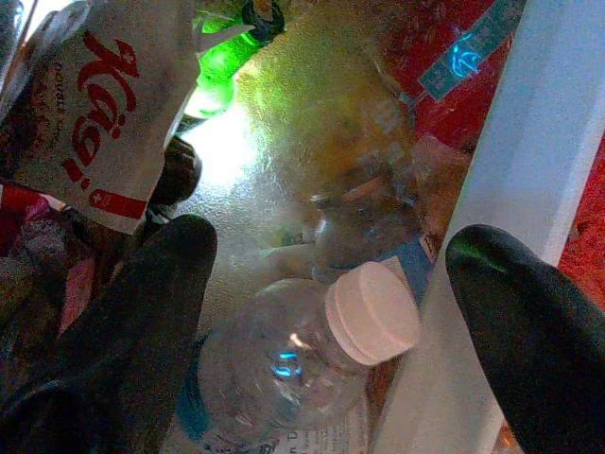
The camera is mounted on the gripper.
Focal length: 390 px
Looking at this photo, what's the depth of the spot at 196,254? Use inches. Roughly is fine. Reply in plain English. Relative to the camera, the spot at 196,254 sits at a depth of 3 inches.
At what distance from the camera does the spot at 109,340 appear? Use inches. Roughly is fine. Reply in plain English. In this image, the depth of the spot at 109,340 is roughly 2 inches.
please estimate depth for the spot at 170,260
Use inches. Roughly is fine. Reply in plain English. In this image, the depth of the spot at 170,260 is roughly 3 inches.
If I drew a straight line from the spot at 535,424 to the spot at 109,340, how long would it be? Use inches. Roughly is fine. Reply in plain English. Taking depth into account, the spot at 535,424 and the spot at 109,340 are 3 inches apart.
